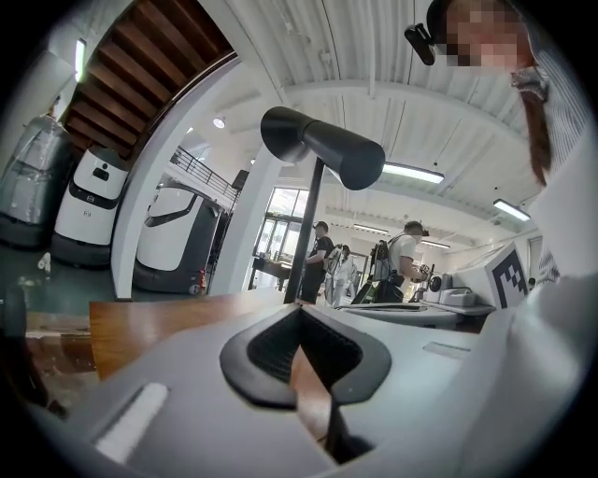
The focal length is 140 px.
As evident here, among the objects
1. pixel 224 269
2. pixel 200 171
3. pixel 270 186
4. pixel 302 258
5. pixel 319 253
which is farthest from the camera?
pixel 200 171

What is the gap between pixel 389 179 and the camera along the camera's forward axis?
2424 millimetres

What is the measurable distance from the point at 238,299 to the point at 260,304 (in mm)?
114

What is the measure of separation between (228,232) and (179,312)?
107.8cm

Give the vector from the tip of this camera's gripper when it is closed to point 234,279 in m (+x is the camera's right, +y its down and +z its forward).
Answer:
(-0.613, 0.352, 1.150)

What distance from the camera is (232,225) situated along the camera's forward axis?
1.342 meters

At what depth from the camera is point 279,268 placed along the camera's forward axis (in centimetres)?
173.8

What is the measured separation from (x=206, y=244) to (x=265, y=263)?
0.758 meters

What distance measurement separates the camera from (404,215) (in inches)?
140.55

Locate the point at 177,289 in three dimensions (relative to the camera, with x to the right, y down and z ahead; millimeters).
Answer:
(-1175, 514, 1088)

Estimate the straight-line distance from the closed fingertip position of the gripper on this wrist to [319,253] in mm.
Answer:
1841

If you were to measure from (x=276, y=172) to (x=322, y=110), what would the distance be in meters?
1.114

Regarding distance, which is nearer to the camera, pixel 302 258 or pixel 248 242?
pixel 302 258

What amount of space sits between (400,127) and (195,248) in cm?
282.3

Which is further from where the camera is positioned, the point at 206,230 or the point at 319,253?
the point at 319,253

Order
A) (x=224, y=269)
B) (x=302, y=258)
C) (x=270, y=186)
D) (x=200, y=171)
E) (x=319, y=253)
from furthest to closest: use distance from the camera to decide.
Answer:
1. (x=200, y=171)
2. (x=319, y=253)
3. (x=270, y=186)
4. (x=224, y=269)
5. (x=302, y=258)

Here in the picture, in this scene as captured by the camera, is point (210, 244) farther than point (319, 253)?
No

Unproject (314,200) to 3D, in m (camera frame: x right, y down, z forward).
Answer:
(0.018, -0.040, 0.148)

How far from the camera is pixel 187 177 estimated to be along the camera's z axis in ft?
14.325

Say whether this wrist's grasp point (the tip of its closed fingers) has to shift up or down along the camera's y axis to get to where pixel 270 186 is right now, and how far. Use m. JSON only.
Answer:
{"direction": "up", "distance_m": 0.622}

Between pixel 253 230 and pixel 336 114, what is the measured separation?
6.053 ft

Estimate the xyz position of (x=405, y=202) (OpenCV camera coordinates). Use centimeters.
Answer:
(267.4, -88.2, 294.3)

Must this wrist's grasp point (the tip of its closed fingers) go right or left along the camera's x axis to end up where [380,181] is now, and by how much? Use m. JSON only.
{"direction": "right", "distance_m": 1.709}

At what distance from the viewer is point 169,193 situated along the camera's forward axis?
0.973m

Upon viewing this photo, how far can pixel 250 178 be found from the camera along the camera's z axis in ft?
4.631

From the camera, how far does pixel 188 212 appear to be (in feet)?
3.641

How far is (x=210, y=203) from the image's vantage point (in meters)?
1.306
